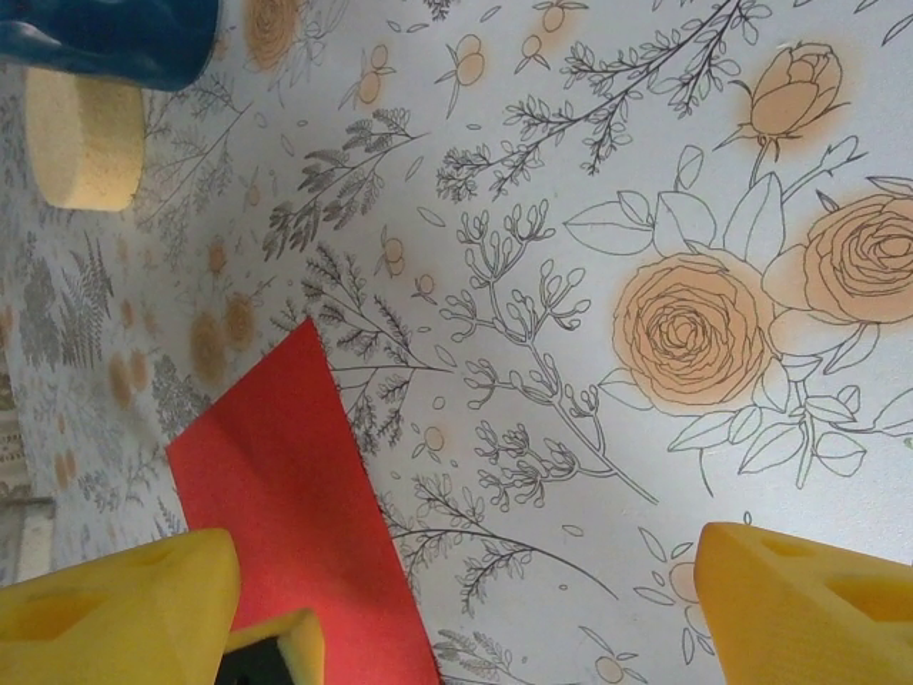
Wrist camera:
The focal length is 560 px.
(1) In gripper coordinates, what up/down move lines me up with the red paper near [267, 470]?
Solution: Shift 10.5 cm down.
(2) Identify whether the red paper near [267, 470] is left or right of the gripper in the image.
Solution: My answer: left.
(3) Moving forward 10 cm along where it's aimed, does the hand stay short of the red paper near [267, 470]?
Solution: Yes
